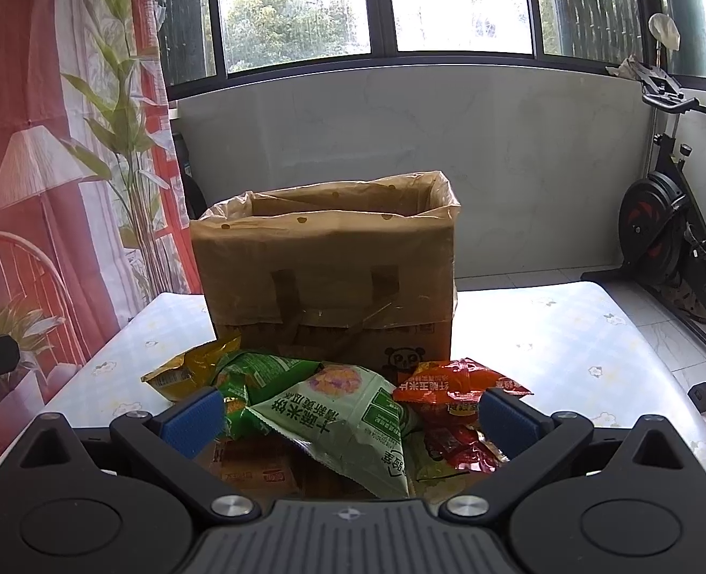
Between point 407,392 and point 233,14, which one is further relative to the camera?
point 233,14

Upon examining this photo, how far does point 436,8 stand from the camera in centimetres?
146.0

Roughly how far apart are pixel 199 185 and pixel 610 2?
233.9cm

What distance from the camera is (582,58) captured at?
4.989 ft

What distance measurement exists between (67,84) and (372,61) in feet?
4.307

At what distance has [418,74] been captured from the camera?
1.469m

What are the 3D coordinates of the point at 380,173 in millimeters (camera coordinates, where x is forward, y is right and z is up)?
(1659, 116, 483)

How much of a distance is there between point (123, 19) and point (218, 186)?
1.024 meters

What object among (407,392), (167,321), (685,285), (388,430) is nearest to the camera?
(388,430)

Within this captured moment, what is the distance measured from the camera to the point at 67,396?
511 mm

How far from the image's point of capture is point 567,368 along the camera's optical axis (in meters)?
0.477

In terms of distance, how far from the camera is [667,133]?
3.891 feet

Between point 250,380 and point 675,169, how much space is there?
1696mm

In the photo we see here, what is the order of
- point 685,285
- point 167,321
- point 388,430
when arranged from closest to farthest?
point 388,430
point 167,321
point 685,285

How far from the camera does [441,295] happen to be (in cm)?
42.7

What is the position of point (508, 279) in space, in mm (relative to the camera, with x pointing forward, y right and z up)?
(1813, 740, 39)

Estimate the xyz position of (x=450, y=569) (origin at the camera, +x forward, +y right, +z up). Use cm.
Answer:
(4.2, 1.3, -3.7)

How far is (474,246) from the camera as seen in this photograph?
5.944 feet

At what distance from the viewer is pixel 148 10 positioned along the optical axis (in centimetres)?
75.4

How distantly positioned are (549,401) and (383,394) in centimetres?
22.4

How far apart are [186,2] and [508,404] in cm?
209.8

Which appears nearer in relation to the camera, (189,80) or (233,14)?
(233,14)
